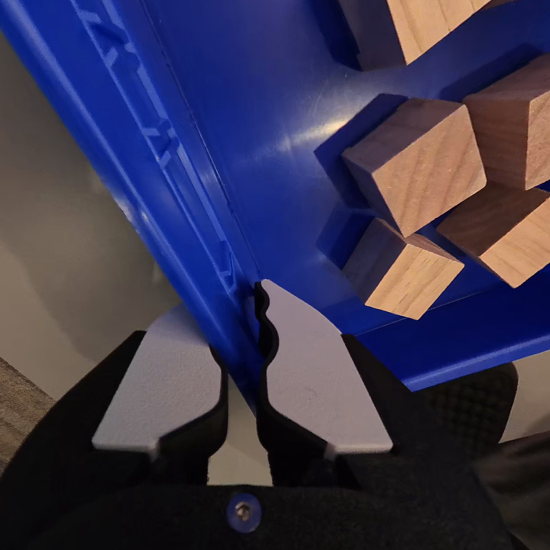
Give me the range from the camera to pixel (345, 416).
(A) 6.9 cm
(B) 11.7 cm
A
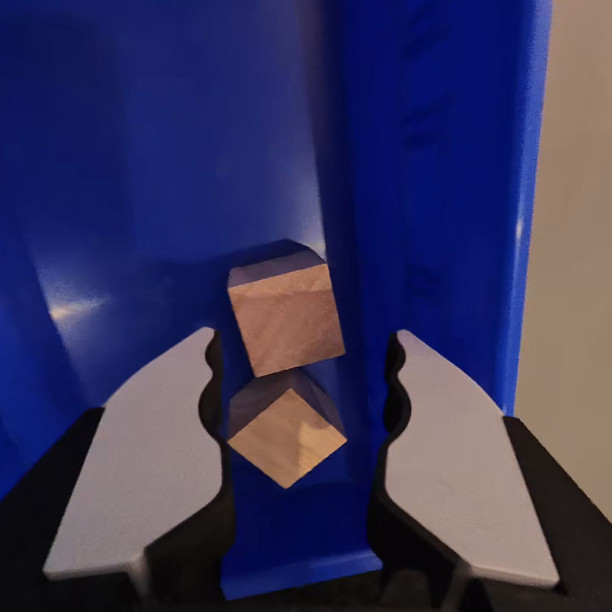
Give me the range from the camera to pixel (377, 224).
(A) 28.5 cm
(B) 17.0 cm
B
